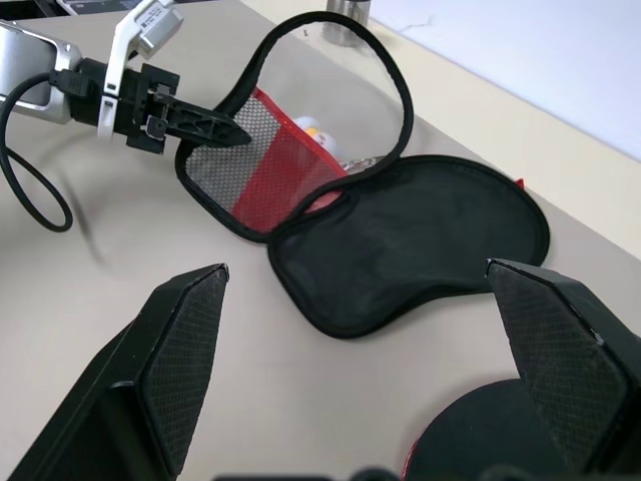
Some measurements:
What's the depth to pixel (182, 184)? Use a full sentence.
Pixel (182, 184) lies at roughly 34.4 centimeters from the camera.
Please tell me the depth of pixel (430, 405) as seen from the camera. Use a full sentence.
The depth of pixel (430, 405) is 26.4 centimeters.
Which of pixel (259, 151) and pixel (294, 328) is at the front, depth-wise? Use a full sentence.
Of pixel (259, 151) and pixel (294, 328), the camera is closer to pixel (294, 328).
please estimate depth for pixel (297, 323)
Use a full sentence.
As far as I can tell, pixel (297, 323) is 29.5 centimeters from the camera.
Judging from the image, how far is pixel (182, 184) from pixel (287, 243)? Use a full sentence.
distance from pixel (182, 184) to pixel (287, 243) is roughly 10.9 centimeters
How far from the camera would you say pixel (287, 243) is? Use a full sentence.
The estimated depth of pixel (287, 243) from the camera is 31.9 centimeters.
